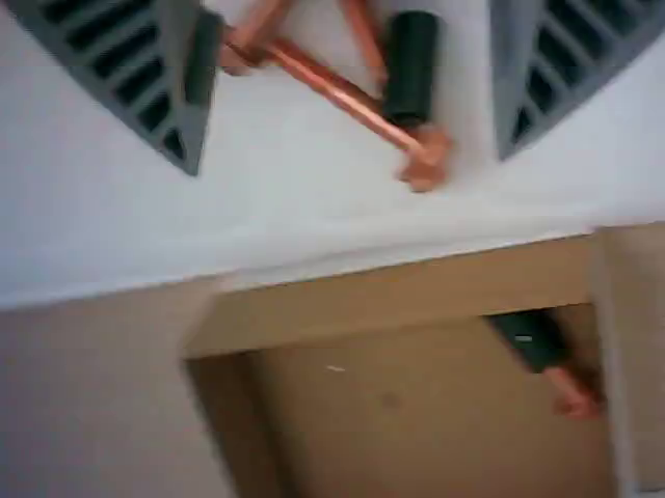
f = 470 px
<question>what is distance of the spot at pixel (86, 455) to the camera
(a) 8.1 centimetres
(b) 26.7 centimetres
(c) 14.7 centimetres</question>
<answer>b</answer>
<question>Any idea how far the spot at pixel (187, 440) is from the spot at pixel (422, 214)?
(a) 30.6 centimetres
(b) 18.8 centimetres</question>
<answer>b</answer>
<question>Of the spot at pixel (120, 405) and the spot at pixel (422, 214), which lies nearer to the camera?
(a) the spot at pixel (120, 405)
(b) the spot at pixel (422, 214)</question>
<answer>b</answer>
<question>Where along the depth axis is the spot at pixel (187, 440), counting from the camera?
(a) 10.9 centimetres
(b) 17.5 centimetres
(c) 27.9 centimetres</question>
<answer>c</answer>
